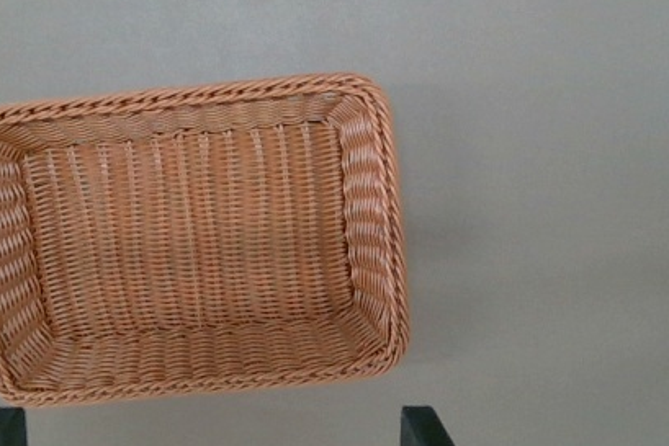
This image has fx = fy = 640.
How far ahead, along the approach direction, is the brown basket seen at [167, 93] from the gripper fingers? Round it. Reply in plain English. Counting only the direction the gripper points, the brown basket seen at [167, 93] is ahead of the jaw tips by 13 in.
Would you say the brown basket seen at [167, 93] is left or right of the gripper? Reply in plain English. With respect to the fingers, the brown basket seen at [167, 93] is located on the left.
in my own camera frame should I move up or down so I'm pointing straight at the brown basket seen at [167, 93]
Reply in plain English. In image space, the end effector points at the brown basket seen at [167, 93] after moving up.
